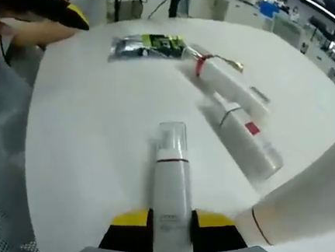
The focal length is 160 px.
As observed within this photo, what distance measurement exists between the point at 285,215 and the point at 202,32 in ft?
1.64

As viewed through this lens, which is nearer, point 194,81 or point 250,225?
point 250,225

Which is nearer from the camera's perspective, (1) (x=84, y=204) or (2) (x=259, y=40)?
(1) (x=84, y=204)

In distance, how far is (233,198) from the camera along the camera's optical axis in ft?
0.46

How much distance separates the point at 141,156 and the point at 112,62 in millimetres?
192

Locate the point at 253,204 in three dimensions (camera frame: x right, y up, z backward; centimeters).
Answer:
(8.8, -7.8, -13.6)

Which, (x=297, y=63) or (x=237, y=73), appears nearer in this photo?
(x=237, y=73)

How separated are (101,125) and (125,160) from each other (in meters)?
0.05

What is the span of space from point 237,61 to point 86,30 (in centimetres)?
30.7

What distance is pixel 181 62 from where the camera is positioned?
0.29 meters

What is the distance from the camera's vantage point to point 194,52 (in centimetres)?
24.7

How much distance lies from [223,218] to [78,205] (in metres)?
0.12

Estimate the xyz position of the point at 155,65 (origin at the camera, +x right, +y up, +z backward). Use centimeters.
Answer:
(-2.1, 10.3, -26.9)

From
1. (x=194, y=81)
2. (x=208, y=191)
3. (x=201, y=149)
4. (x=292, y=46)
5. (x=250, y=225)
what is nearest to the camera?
(x=250, y=225)

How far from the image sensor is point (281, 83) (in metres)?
0.31

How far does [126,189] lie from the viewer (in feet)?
0.45

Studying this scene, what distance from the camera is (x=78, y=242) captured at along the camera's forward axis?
0.10 m

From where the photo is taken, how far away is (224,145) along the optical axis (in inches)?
7.01

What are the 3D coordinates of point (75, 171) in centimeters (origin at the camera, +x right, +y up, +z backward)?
(-9.2, -4.3, -14.0)

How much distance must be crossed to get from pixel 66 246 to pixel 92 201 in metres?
0.05

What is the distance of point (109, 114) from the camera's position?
190 mm

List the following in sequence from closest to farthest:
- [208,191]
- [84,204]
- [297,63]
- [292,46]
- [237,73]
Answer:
[84,204] < [208,191] < [237,73] < [297,63] < [292,46]

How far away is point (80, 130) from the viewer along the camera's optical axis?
0.563ft
